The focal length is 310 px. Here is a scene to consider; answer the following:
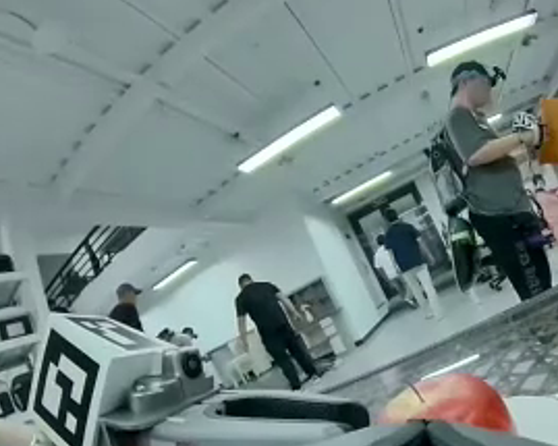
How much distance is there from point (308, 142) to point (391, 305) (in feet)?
11.848

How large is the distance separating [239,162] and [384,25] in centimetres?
198.5

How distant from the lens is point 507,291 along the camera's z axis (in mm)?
3051

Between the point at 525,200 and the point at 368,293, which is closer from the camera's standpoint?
the point at 525,200

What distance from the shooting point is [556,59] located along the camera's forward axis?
339.4cm

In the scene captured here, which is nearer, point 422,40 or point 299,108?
point 422,40

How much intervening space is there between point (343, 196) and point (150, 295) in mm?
4119

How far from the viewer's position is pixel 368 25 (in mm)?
2672

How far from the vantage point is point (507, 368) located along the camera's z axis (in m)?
0.249

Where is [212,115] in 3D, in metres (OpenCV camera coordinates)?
(-0.689, -1.053, 3.304)

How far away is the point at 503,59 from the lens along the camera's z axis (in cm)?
335.5

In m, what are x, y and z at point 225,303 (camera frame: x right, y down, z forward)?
(-0.972, 1.362, 5.662)

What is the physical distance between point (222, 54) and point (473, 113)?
210.1 centimetres

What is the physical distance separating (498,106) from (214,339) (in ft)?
21.734

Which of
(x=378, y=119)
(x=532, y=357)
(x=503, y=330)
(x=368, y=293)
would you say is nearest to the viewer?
(x=532, y=357)

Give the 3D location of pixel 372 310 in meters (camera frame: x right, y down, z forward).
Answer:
(1.595, 1.568, 5.358)

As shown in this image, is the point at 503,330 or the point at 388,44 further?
the point at 388,44

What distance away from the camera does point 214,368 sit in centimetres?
560.2

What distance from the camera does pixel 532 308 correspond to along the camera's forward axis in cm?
34.5

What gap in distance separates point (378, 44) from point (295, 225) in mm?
2955

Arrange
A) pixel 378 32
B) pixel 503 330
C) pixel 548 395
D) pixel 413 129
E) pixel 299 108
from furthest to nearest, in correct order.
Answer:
1. pixel 413 129
2. pixel 299 108
3. pixel 378 32
4. pixel 503 330
5. pixel 548 395

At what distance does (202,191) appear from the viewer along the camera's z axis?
15.280 ft

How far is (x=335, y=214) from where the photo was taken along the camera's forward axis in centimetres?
581.8
